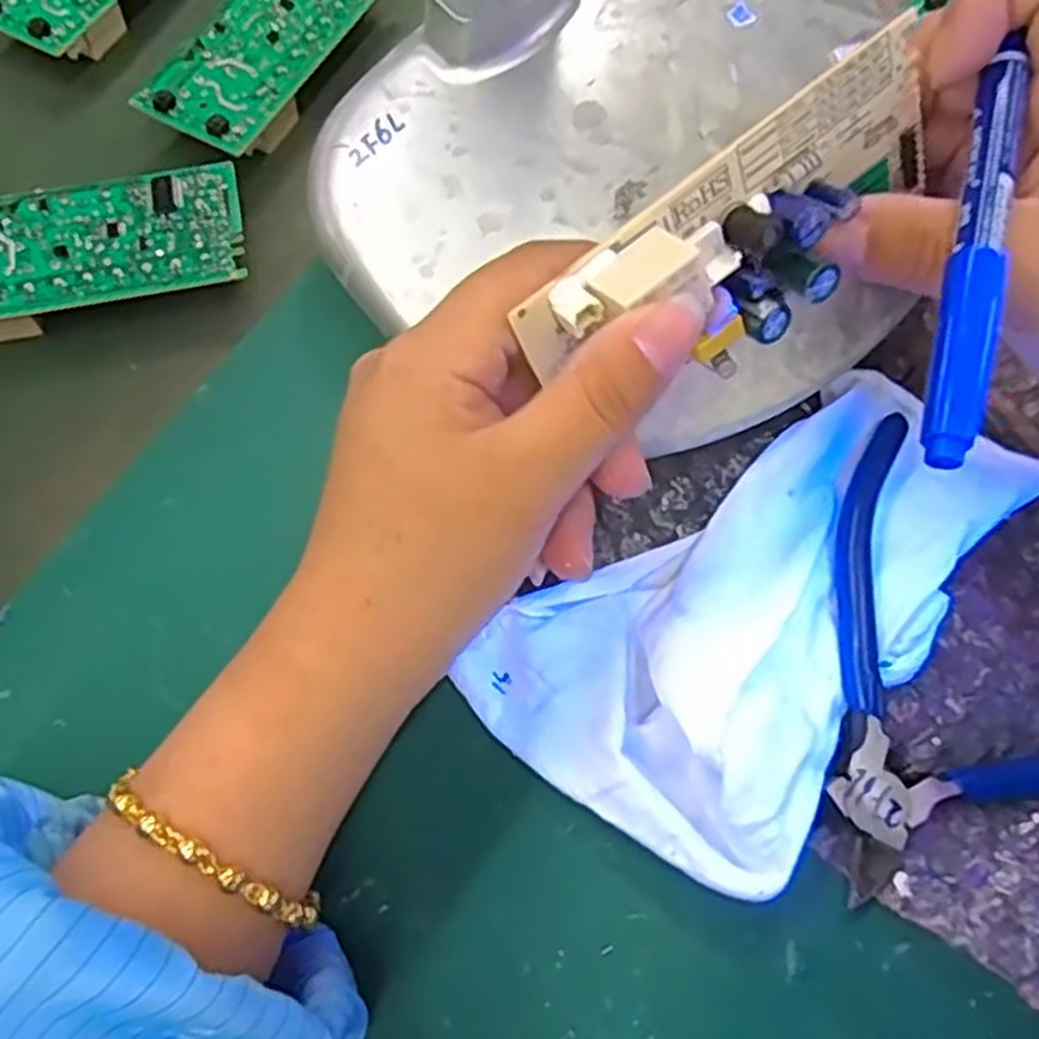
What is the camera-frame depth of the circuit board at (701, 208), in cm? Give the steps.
Edge pixels: (538, 379), (917, 87)
Actual size across the line of sight ≈ 10.6 cm
Size in pixels = sqrt((917 - 538)^2 + (379 - 87)^2) = 478 px
Focal length ≈ 870 px
Depth = focal length * actual size / size in pixels = 870 * 10.6 / 478 = 19.3 cm
